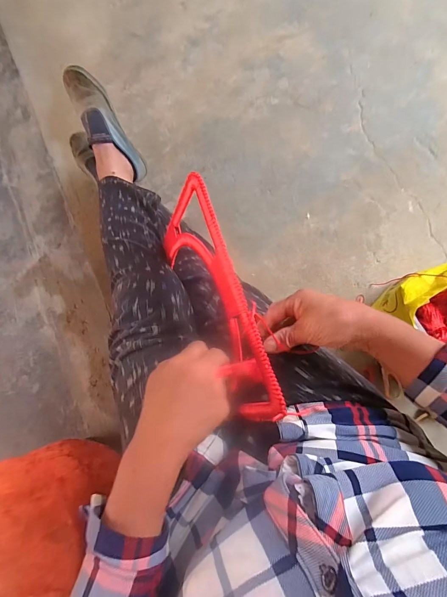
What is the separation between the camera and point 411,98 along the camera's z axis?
2.674ft

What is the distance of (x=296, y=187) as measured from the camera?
31.74 inches

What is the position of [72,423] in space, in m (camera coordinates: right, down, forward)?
(-0.404, 0.335, 0.813)

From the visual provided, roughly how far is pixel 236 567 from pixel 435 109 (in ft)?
3.53

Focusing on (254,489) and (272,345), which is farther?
(272,345)

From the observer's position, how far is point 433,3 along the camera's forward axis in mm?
863

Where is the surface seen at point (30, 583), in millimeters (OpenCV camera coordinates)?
(-320, 472, 502)

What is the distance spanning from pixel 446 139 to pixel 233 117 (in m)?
0.57

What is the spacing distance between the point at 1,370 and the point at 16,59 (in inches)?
35.82

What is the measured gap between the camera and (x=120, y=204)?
0.60 m

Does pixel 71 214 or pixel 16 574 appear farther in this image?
pixel 71 214

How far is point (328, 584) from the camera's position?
0.21 metres

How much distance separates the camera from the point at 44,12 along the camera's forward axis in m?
0.87

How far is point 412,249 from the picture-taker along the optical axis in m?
0.78

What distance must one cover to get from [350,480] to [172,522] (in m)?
0.20

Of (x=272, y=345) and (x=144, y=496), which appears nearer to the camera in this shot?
(x=144, y=496)

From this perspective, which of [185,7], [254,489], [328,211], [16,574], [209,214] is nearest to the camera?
[254,489]

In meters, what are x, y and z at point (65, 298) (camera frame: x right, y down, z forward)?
(-0.433, -0.001, 0.830)

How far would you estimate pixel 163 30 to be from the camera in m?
0.89

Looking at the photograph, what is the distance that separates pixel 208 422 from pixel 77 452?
483mm

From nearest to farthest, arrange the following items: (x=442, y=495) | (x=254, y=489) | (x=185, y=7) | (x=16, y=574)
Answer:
(x=442, y=495) < (x=254, y=489) < (x=16, y=574) < (x=185, y=7)

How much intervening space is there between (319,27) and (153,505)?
3.844 ft

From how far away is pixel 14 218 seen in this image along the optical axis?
890 mm
